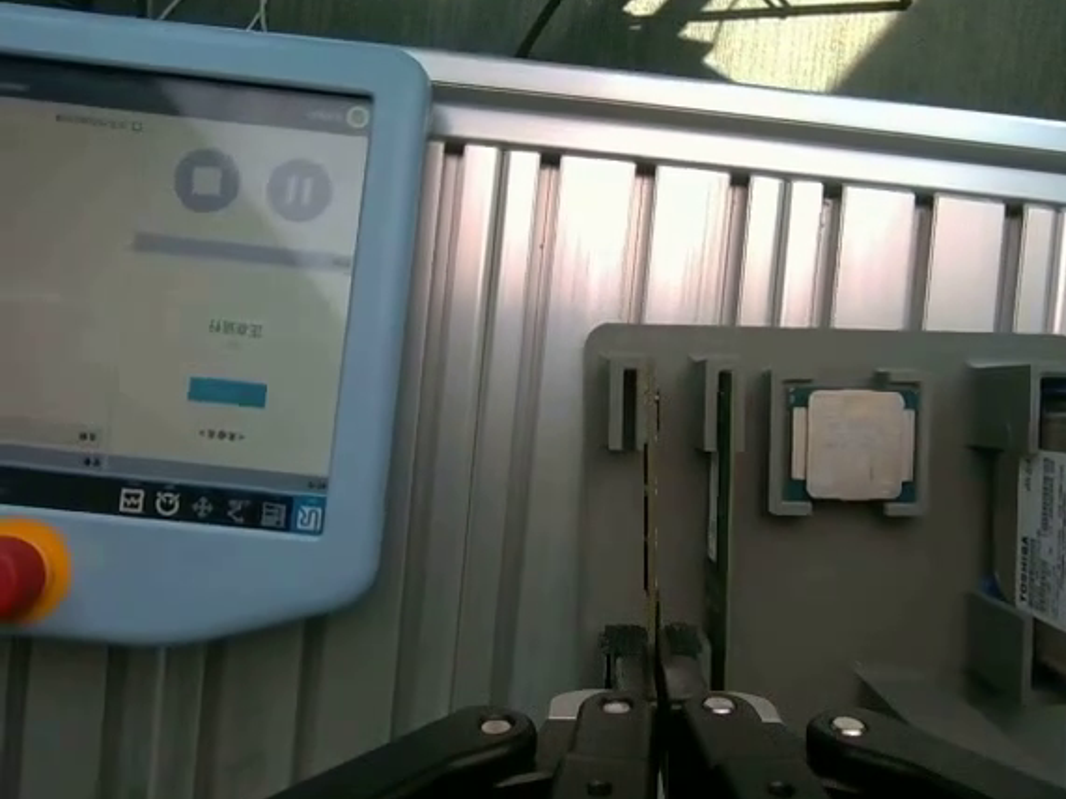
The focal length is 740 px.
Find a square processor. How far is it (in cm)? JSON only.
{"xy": [857, 445], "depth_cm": 29.0}
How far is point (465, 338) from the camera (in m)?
0.30
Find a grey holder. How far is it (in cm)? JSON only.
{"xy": [934, 598], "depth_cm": 30.4}
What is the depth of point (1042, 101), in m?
1.14
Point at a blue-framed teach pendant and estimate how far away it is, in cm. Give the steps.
Location: (189, 318)
Edges: (166, 645), (218, 28)
Size in the image = sqrt((218 - 166)^2 + (645 - 28)^2) = 619 px
Real size ≈ 22.6 cm
Depth = focal length * real size / size in the image = 740 * 22.6 / 619 = 27.0 cm
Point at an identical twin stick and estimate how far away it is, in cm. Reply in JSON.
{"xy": [714, 506], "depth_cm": 29.4}
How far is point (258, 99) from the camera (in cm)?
27.1
